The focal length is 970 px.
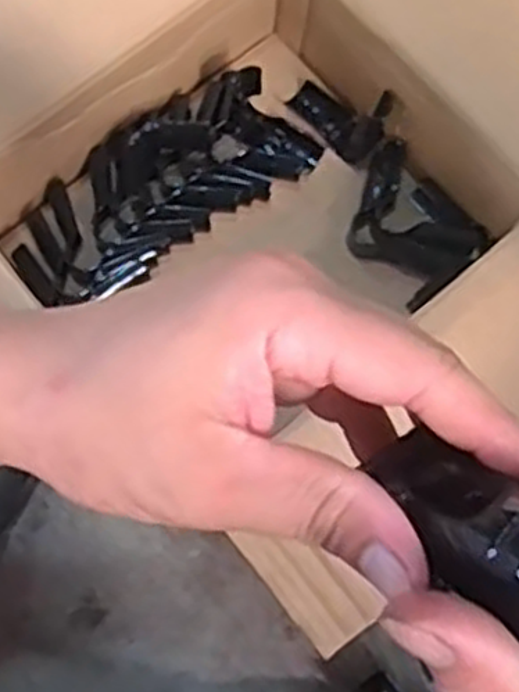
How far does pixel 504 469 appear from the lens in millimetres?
267

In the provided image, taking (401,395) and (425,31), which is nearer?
(401,395)

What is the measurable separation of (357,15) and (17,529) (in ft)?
1.52

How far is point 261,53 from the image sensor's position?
2.657 feet

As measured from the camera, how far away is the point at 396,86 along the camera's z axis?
2.419ft

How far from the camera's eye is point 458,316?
64.7cm

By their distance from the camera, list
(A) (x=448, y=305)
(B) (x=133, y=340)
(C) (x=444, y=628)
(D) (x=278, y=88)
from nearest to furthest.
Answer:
1. (C) (x=444, y=628)
2. (B) (x=133, y=340)
3. (A) (x=448, y=305)
4. (D) (x=278, y=88)

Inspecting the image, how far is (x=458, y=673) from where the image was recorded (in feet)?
0.78

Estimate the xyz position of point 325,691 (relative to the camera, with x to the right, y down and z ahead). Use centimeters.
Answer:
(4.4, 23.6, 70.5)

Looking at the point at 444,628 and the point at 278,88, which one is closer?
the point at 444,628

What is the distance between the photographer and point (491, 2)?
71.2 centimetres

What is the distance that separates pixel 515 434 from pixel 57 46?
0.50m

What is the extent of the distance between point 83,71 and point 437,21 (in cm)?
26.5

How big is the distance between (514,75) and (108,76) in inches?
11.57

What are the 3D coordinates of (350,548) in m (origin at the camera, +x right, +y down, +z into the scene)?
(0.023, 0.052, 0.262)

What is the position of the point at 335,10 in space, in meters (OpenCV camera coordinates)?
(0.058, -0.257, 0.725)

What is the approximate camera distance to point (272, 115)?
791mm

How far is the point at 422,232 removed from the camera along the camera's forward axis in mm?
758

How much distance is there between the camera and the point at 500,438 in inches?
10.44

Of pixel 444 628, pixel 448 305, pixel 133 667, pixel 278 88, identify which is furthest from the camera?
pixel 278 88

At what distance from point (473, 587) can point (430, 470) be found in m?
0.04

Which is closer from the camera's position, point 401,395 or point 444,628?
point 444,628

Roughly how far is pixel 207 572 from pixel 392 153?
355 mm
